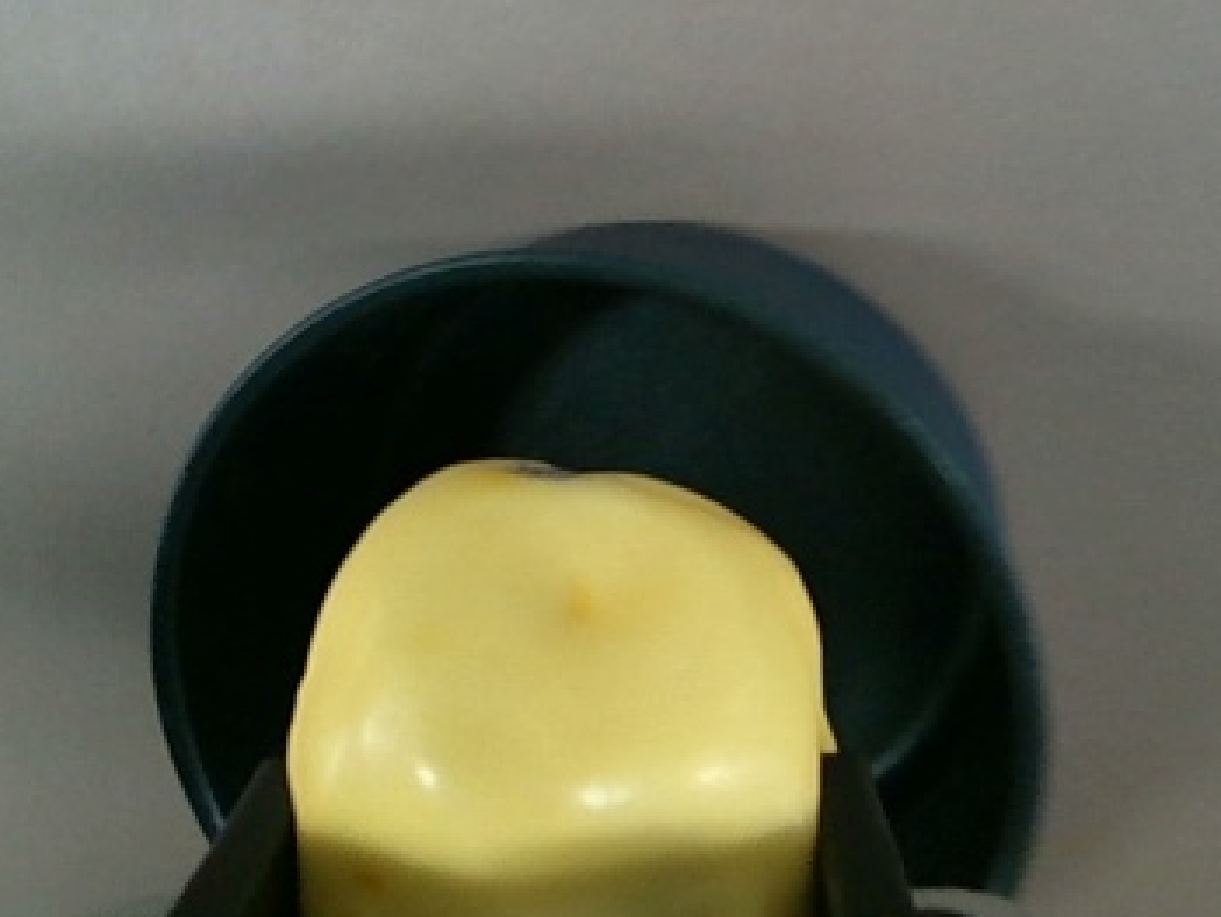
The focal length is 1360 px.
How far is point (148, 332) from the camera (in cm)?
35.5
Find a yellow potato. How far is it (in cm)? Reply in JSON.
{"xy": [552, 828], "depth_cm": 13.0}
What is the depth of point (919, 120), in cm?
29.9
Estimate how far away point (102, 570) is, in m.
0.372
